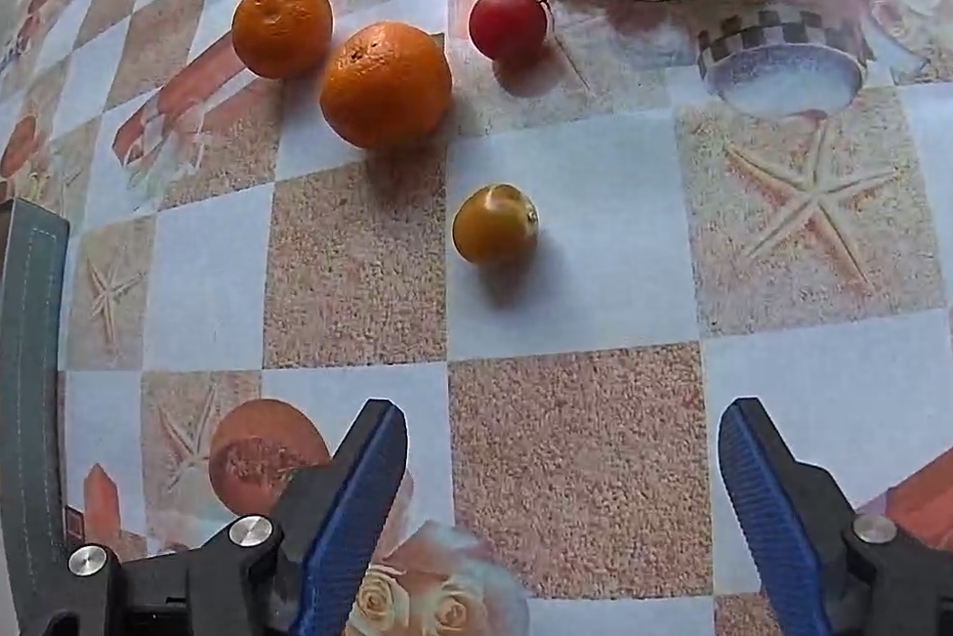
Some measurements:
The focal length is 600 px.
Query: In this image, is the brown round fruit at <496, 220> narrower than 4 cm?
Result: yes
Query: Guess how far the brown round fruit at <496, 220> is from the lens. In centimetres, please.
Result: 14.4 cm
